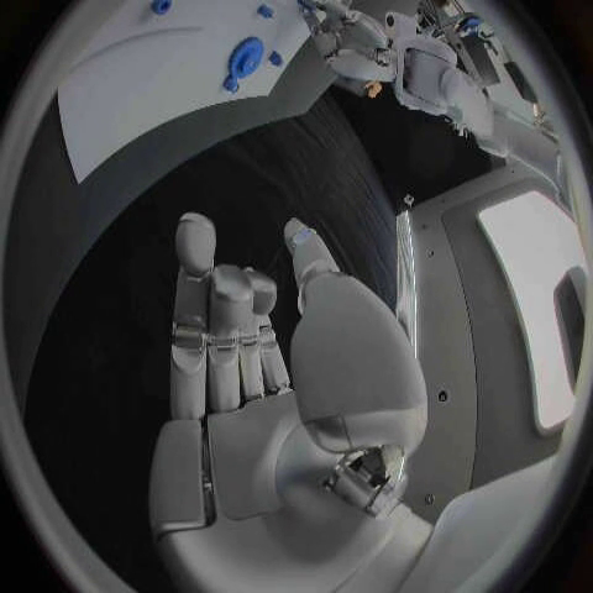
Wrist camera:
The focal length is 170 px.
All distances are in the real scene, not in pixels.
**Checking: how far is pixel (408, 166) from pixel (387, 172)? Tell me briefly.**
Roughly 0.4m in a straight line.

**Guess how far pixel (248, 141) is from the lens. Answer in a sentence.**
Its depth is about 0.7m.

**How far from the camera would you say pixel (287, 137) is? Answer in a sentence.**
I'd say 0.9m.

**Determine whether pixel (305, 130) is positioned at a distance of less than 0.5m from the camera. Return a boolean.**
false

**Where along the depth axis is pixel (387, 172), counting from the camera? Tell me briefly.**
Approximately 2.2m.

